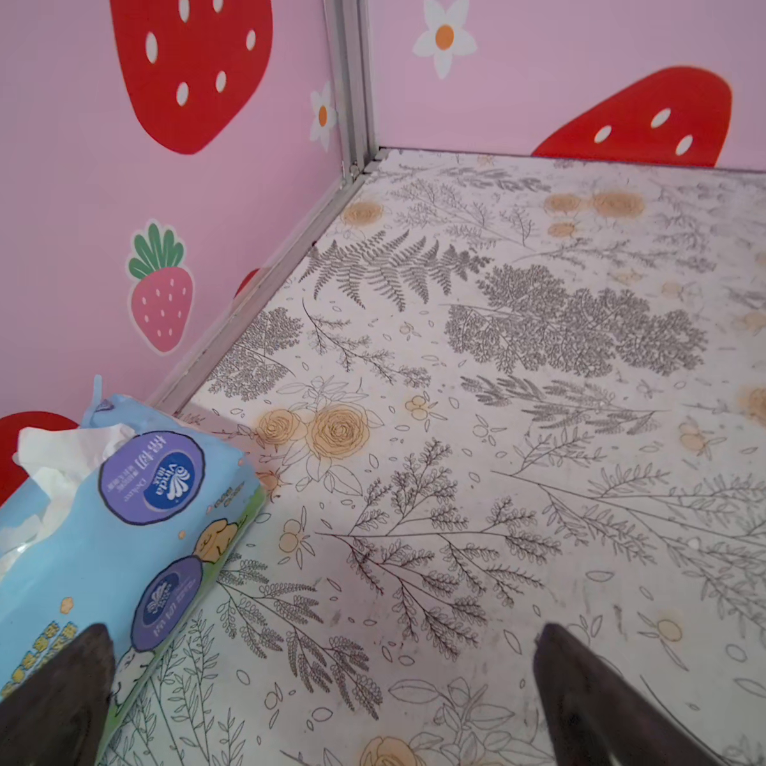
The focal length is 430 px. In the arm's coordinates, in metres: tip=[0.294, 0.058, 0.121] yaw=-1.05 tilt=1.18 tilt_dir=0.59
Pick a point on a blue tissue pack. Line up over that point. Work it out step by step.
Blue tissue pack: pixel (133, 554)
Going straight down, the gripper lands at: (372, 720)
Error right in the picture ≈ -0.090 m
Error up in the picture ≈ 0.050 m
Picture right, in the arm's axes = (cos(yaw), sin(yaw)) = (cos(-1.05), sin(-1.05)) = (0.498, -0.867)
Picture up, in the arm's axes = (-sin(yaw), cos(yaw)) = (0.867, 0.498)
Move = error right × picture right + error up × picture up = -0.090 × (0.498, -0.867) + 0.050 × (0.867, 0.498) = (-0.001, 0.103) m
Target = tip + move = (0.294, 0.058) + (-0.001, 0.103) = (0.293, 0.161) m
Length of the move = √((-0.001)² + 0.103²) = 0.103 m
Already lined up (within 0.02 m)? 0.103 ≥ 0.02, so no
